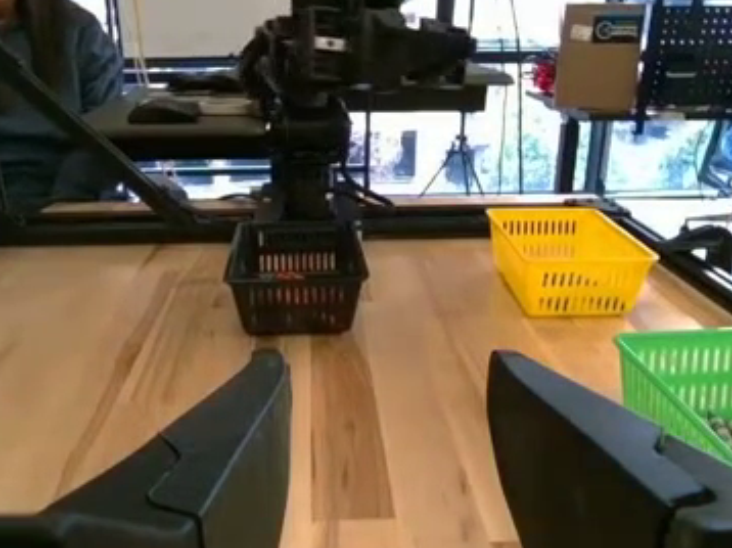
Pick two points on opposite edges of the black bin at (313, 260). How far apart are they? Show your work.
True span ≈ 10.8 cm
Opposite edges: (225, 279), (364, 279)
Apparent span = 364 − 225 = 139 px
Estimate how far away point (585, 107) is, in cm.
238.9
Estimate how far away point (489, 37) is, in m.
3.507
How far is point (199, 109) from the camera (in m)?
1.208
